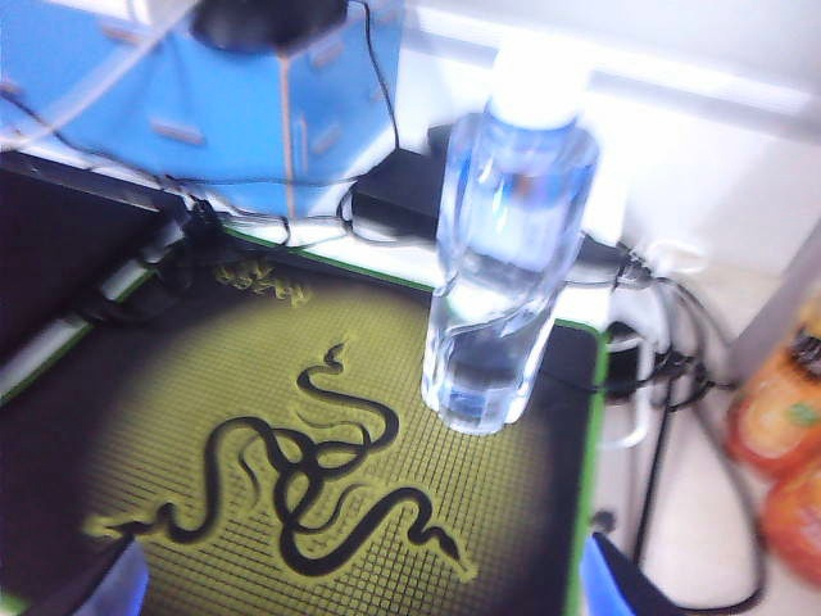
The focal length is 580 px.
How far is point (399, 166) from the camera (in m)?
0.435
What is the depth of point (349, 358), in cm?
32.6
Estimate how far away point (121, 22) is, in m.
0.378
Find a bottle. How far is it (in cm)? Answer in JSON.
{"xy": [520, 170], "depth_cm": 20.6}
